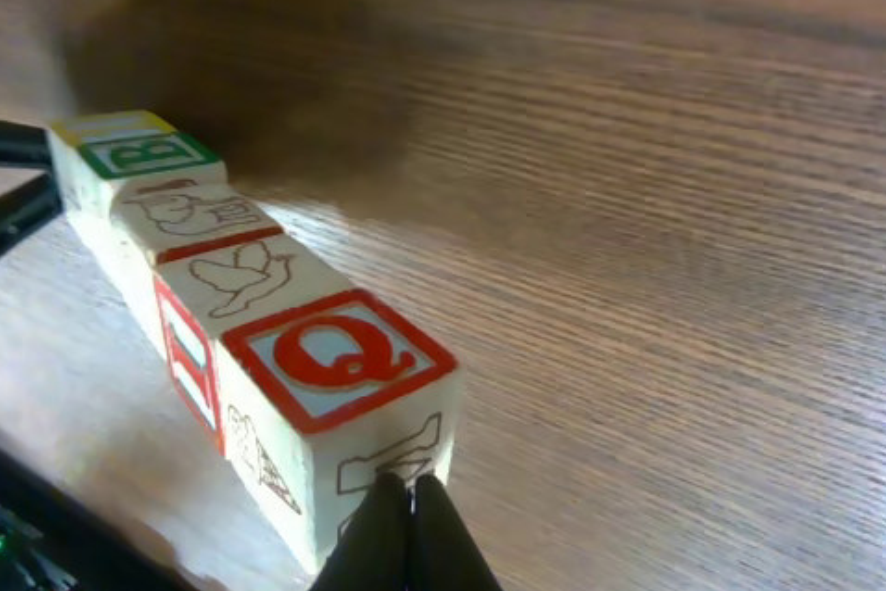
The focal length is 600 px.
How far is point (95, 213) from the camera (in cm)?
15.6
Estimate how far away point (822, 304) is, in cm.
11.6
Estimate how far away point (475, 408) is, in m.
0.173
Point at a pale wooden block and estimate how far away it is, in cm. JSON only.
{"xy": [182, 221], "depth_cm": 13.3}
